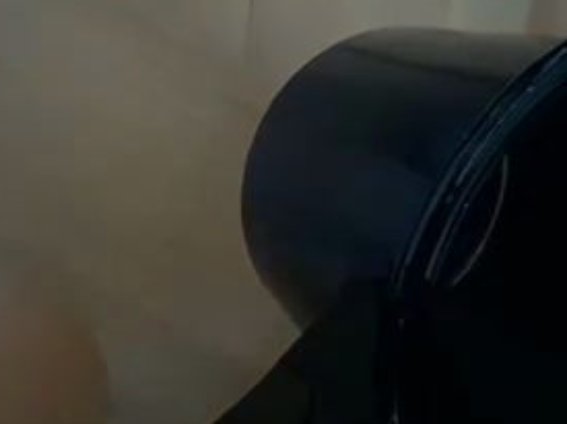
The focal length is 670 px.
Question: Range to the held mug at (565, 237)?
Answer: 16.8 cm

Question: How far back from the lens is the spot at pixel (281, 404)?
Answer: 6.6 cm

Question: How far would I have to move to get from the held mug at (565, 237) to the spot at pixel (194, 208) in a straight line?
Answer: 12.7 cm

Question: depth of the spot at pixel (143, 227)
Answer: 23.7 cm

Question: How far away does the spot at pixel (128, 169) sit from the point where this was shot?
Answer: 23.6 cm

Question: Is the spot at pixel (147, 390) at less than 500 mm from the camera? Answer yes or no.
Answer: yes

